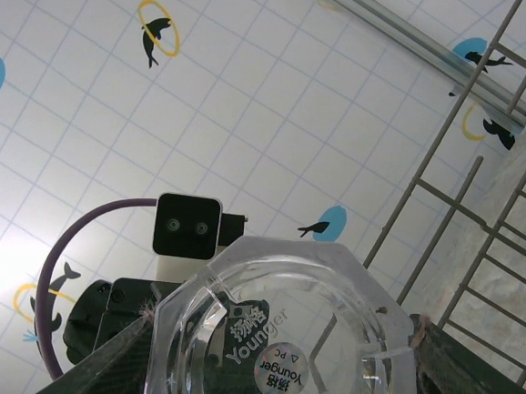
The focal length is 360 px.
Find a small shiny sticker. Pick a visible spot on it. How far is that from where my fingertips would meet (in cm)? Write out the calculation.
Where the fingertips would meet: pixel (281, 335), depth: about 9.5 cm
Small shiny sticker: pixel (281, 368), depth: about 9.1 cm
Forward = object depth - fingertip depth = 9.1 - 9.5 = -0.4 cm
Right of the fingertips: about 0.0 cm
Down from the fingertips: about 0.7 cm
Straight-line distance = sqrt(forward^2 + right^2 + down^2) = sqrt((-0.4)^2 + 0.0^2 + 0.7^2) = 0.8 cm
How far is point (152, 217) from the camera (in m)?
0.67
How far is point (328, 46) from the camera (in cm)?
67.3
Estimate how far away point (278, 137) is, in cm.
67.6
